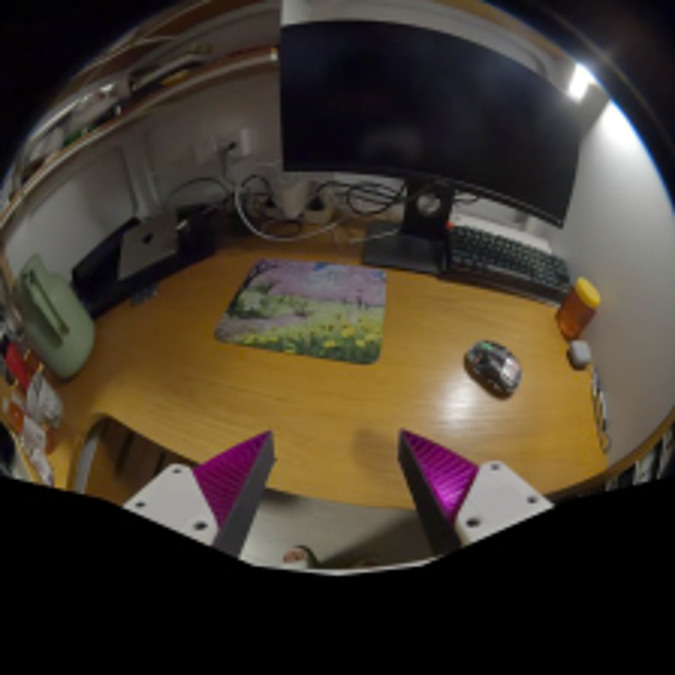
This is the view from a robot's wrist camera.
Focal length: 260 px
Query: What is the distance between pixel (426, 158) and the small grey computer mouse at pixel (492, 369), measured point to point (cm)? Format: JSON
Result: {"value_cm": 34.8}
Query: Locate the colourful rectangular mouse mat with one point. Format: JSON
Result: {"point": [305, 308]}
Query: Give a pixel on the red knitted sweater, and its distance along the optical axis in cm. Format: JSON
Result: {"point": null, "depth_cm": null}
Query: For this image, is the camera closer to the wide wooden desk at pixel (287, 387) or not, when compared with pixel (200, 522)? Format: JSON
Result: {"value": false}
